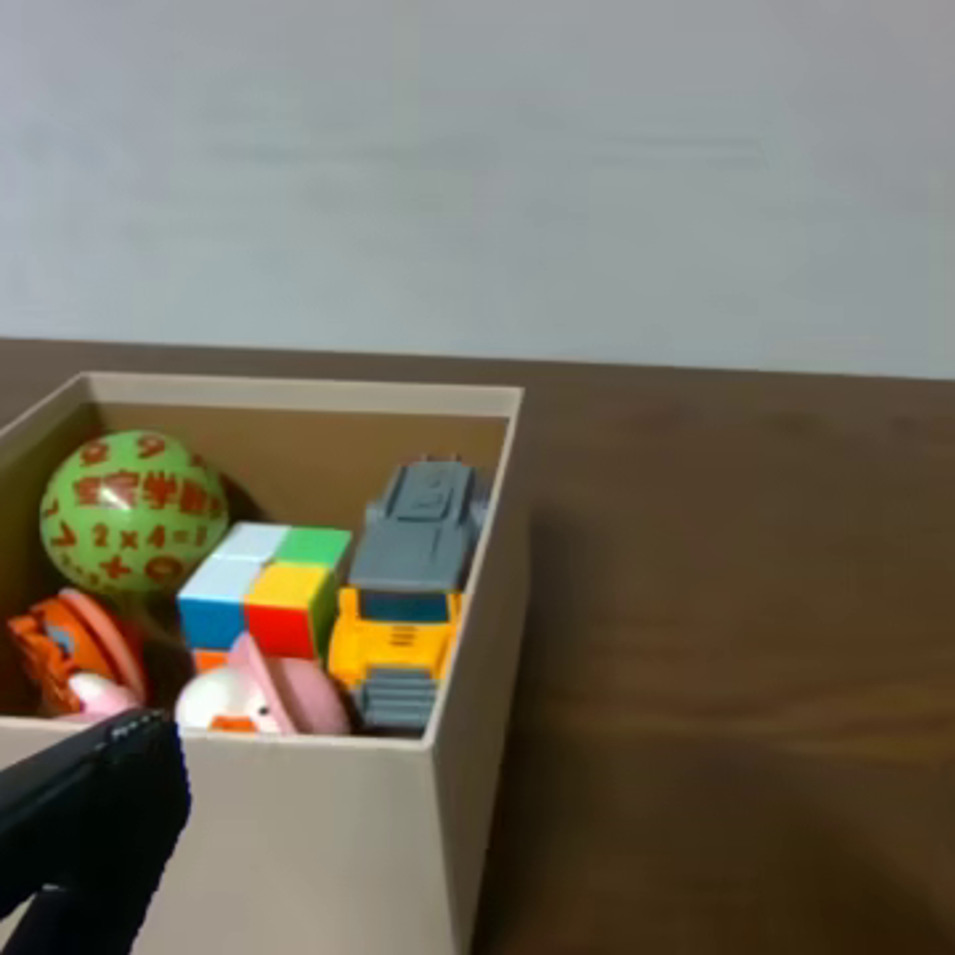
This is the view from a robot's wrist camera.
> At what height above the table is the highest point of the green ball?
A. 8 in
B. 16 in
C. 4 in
C.
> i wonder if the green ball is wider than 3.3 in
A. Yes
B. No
B.
